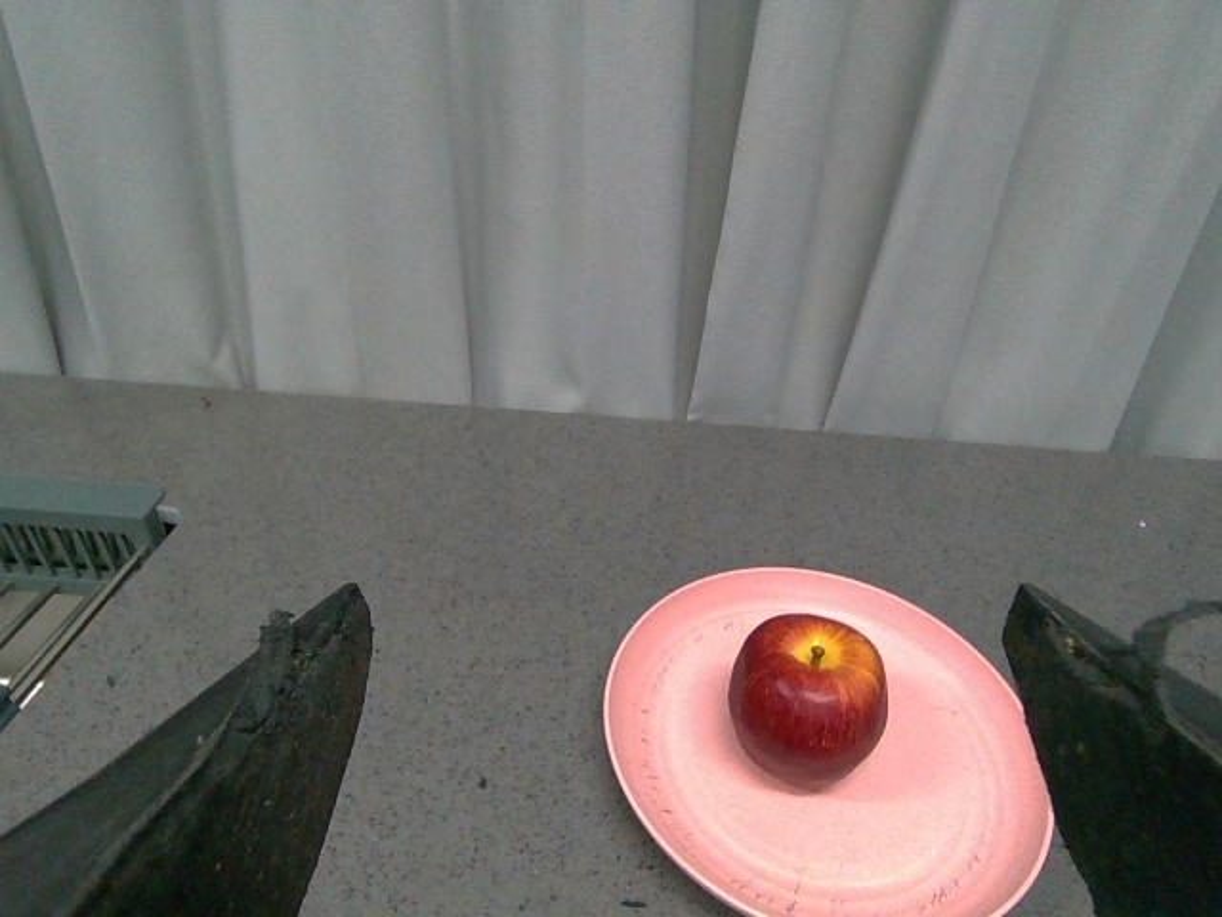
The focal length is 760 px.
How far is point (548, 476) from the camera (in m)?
0.622
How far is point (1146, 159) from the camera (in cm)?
56.1
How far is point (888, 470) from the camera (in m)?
0.656
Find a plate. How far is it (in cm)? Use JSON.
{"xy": [955, 803], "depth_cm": 38.2}
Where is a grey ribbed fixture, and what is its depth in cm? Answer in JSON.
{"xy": [67, 545], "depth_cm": 57.9}
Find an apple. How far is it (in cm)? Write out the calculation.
Location: (808, 696)
Edges: (808, 614), (808, 776)
Apparent size = 776 - 614 = 162 px
True size: about 7.7 cm
Distance from the camera = focal length * true size / apparent size = 760 * 7.7 / 162 = 36.1 cm
